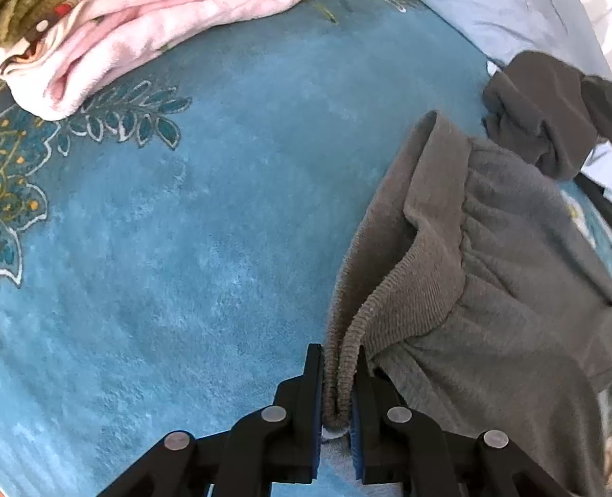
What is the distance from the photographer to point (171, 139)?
0.576 feet

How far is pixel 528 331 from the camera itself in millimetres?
186

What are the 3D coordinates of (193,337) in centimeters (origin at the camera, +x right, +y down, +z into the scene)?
(-5.6, 4.2, 14.3)

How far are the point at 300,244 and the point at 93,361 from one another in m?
0.130

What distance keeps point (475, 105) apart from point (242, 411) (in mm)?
373

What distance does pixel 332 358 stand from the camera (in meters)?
0.105

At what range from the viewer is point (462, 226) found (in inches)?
8.29

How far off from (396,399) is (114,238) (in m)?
0.154

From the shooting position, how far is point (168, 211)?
160mm

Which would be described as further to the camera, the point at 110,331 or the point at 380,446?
the point at 110,331

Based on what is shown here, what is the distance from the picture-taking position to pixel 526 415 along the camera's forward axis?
16.8 cm

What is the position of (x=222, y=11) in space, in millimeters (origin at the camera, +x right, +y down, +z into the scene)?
(-76, -207, 209)

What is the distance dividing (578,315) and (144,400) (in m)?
0.372

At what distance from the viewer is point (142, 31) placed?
0.169 meters

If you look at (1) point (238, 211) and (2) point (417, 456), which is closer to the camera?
(2) point (417, 456)

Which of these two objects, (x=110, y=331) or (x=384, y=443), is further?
(x=110, y=331)

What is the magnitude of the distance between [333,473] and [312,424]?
3.79 inches

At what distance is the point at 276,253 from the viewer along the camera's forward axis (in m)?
0.170

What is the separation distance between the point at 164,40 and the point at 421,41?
0.306 m

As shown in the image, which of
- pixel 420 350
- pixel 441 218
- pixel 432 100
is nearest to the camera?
pixel 420 350

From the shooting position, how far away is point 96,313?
0.132 meters

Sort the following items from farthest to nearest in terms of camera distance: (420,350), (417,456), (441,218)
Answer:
(441,218)
(420,350)
(417,456)

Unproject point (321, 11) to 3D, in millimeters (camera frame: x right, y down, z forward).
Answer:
(11, -267, 279)
